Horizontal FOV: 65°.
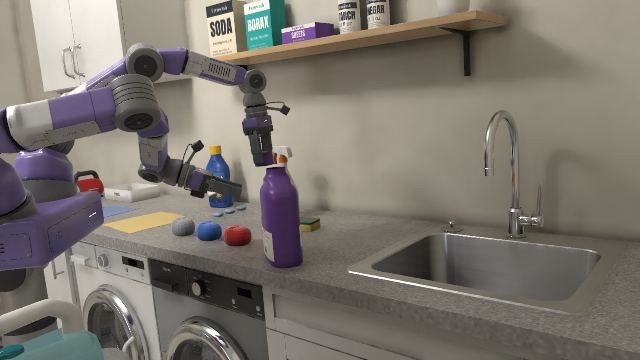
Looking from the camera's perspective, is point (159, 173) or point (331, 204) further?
point (331, 204)

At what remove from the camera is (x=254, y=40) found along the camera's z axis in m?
1.917

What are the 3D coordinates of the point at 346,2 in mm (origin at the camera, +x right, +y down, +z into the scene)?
(86, -577, 1644)

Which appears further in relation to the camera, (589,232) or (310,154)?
(310,154)

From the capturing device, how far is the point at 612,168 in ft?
4.301

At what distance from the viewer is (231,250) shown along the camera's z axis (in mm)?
1506

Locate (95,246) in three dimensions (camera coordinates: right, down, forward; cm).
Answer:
(-89.8, 26.6, 202.5)

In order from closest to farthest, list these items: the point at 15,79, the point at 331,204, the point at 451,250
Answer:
the point at 451,250 → the point at 331,204 → the point at 15,79

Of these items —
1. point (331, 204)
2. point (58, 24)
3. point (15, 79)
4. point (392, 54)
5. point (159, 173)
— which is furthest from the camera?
point (15, 79)

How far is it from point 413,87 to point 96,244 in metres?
1.373

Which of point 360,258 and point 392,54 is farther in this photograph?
point 392,54

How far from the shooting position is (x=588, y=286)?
3.407 ft

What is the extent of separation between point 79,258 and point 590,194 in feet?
6.164

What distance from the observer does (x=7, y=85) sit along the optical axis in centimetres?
341.5

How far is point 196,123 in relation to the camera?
93.60 inches

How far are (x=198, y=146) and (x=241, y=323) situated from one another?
0.557m

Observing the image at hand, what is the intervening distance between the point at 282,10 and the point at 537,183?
3.576 ft

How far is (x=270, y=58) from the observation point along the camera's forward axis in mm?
1890

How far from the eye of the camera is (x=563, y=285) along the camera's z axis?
1.312m

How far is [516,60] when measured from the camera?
55.82 inches

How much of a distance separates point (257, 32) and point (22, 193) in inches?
43.09

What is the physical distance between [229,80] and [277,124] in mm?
635

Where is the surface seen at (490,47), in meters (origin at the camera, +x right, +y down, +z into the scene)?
(0.491, -0.382, 1.457)
